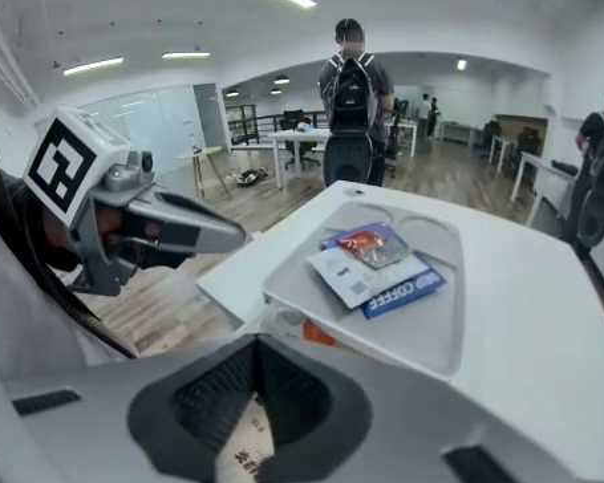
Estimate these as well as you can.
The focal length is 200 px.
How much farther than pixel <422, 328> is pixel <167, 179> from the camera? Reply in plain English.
Roughly 3.65 m.
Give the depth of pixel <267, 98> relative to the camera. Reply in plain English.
The camera is 4.88 m from pixel <267, 98>.
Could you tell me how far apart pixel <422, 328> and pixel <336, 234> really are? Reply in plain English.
Estimated: 0.16 m.
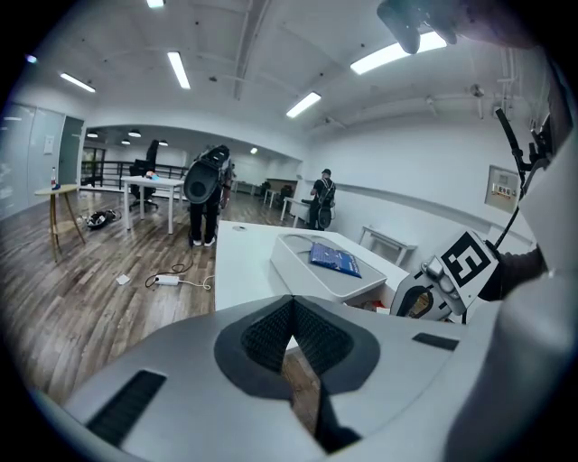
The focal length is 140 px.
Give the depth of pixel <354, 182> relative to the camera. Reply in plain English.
The camera is 2.91 m from pixel <354, 182>.
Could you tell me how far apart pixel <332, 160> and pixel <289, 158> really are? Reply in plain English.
Estimated: 2.39 m.
